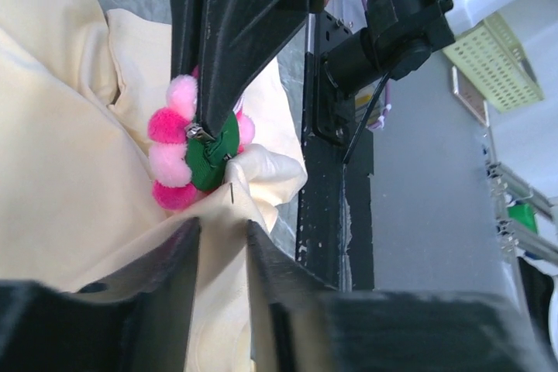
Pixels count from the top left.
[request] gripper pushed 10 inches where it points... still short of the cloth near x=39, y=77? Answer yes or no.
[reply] no
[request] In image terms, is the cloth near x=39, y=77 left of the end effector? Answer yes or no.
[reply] yes
